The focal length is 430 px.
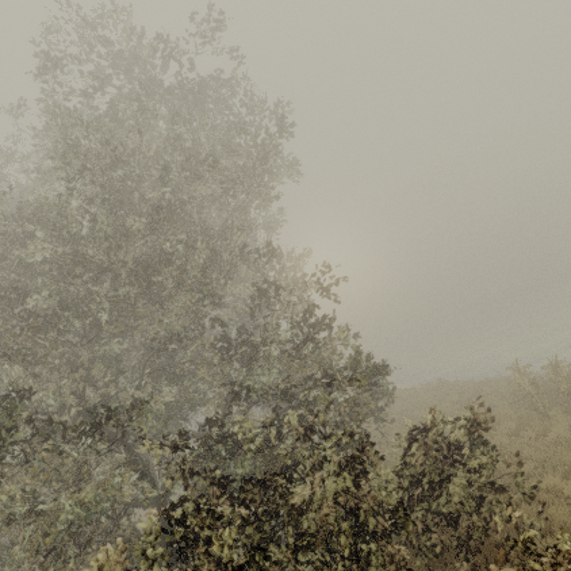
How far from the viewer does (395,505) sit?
618cm

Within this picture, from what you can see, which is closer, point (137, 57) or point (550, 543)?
point (550, 543)

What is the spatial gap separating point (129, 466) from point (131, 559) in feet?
11.8

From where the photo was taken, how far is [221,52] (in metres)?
11.9

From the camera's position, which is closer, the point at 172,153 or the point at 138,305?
the point at 138,305

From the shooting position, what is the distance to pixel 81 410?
30.2ft

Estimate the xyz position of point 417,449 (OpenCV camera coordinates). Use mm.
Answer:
(2953, 3693, 9705)

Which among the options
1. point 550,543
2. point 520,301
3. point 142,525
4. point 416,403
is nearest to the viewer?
point 142,525

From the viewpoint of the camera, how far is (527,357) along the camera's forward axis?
27265mm

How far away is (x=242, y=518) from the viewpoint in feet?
19.7

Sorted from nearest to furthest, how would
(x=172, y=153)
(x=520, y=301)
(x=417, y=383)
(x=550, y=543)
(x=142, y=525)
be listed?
(x=142, y=525), (x=550, y=543), (x=172, y=153), (x=417, y=383), (x=520, y=301)

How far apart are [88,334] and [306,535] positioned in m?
6.87

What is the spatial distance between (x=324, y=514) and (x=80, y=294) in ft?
21.8

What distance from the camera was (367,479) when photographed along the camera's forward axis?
6.78m

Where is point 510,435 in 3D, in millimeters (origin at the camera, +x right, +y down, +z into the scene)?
(7774, 5175, 14989)

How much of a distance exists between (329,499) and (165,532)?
9.81ft

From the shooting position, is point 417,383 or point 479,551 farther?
point 417,383

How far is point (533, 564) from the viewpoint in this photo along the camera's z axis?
170 inches
